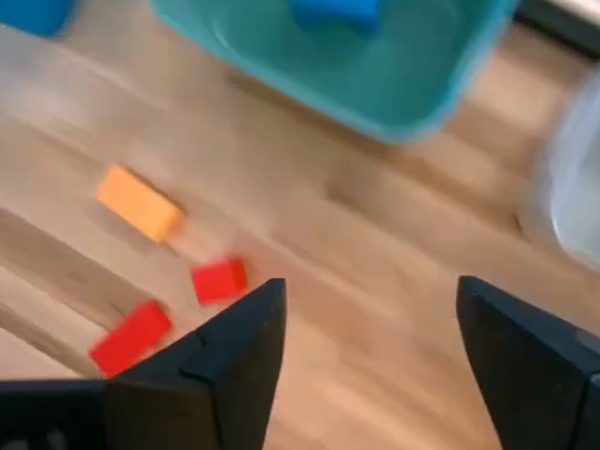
Q: If the camera turned toward the orange cube at [134, 201] and badly overshot, from which edge of the view would the orange cube at [134, 201] leave, left or right?
A: Right.
Q: Starting a slow upward pan at the bottom of the picture, which would a viewer see before the other: the smooth red cube block at [140, 331] or the orange cube at [134, 201]?
A: The smooth red cube block.
